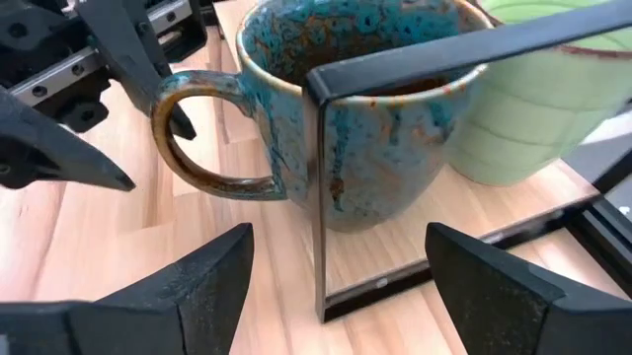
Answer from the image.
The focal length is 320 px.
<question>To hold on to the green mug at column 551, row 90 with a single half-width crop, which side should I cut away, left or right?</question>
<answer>Left</answer>
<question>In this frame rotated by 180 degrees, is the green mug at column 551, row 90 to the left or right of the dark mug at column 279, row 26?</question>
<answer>Left</answer>
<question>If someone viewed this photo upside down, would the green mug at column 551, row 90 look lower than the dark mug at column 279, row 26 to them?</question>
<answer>No</answer>
